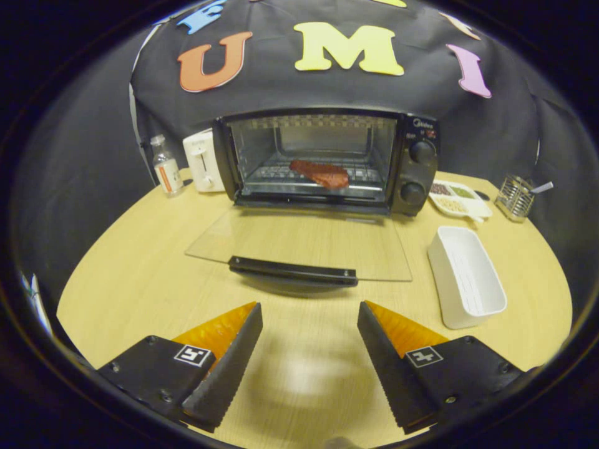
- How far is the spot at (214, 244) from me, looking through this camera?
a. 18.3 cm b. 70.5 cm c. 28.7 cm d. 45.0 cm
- c
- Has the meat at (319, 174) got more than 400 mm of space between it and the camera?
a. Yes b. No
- b
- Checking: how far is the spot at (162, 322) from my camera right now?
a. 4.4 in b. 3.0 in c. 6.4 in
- c
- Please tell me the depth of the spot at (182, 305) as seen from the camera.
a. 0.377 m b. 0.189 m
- b
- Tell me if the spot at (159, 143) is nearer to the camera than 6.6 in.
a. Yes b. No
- b
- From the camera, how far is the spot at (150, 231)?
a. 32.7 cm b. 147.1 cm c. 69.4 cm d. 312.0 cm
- a
